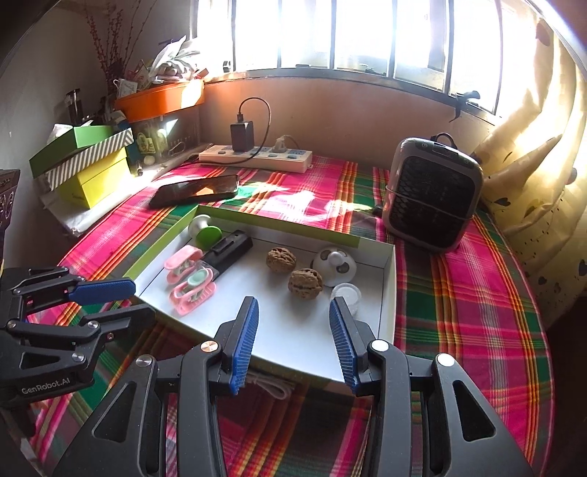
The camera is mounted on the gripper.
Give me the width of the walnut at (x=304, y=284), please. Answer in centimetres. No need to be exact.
Approximately 3 cm.

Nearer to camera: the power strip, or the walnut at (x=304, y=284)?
Looks like the walnut.

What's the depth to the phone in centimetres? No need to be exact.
35 cm or so.

